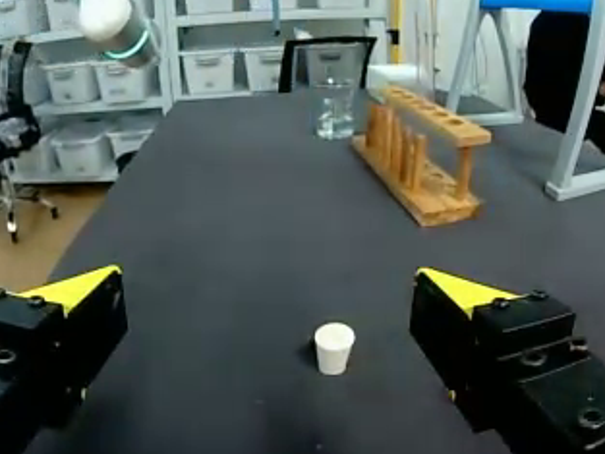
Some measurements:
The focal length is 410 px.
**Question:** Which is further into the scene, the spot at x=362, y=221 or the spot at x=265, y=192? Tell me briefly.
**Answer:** The spot at x=265, y=192 is further away.

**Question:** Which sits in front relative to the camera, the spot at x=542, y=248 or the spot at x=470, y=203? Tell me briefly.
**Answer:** The nearer one is the spot at x=542, y=248.

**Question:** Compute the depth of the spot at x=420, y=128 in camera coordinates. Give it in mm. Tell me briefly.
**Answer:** 639 mm or so.

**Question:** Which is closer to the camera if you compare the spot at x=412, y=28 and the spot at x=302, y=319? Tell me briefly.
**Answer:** Looks like the spot at x=302, y=319.

